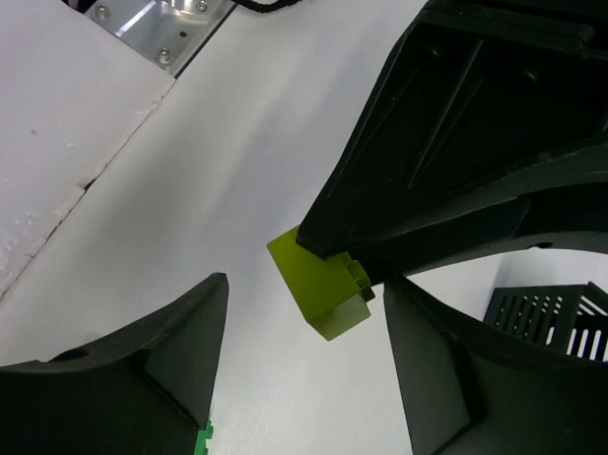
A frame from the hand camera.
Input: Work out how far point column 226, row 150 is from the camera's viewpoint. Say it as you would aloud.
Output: fourteen inches
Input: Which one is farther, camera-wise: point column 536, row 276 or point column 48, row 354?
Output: point column 536, row 276
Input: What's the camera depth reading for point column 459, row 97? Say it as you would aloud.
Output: four inches
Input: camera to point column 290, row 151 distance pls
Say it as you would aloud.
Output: fifteen inches
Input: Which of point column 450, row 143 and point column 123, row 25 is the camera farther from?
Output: point column 123, row 25
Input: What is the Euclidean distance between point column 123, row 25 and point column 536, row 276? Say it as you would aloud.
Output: twenty inches
